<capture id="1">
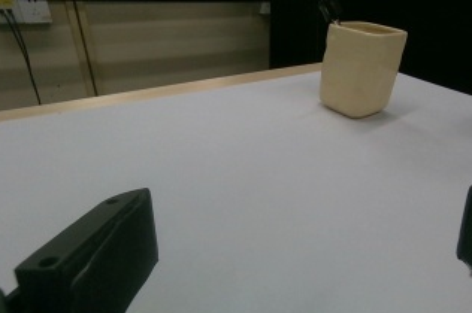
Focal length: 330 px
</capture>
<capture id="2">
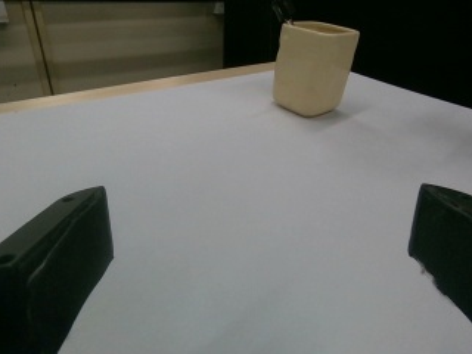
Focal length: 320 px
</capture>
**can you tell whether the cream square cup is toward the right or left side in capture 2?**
right

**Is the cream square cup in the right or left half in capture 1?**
right

